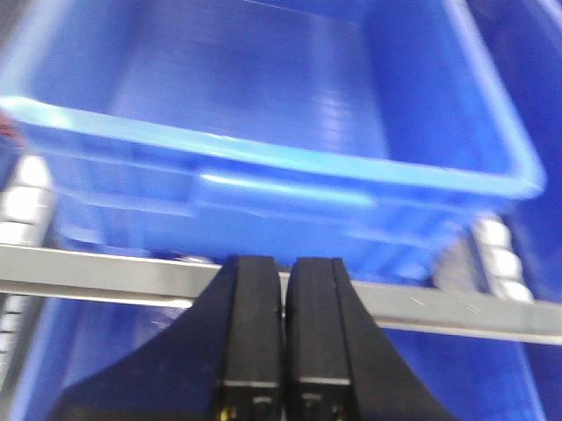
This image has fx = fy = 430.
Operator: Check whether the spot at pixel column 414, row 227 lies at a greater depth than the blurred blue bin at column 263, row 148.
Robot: Yes
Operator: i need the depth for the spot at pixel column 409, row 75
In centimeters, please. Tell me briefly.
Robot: 43.7 centimetres.
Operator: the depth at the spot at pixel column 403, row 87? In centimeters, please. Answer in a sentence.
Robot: I'd estimate 44.8 centimetres.
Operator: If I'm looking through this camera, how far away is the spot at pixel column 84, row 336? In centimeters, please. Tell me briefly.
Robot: 83.2 centimetres or so.
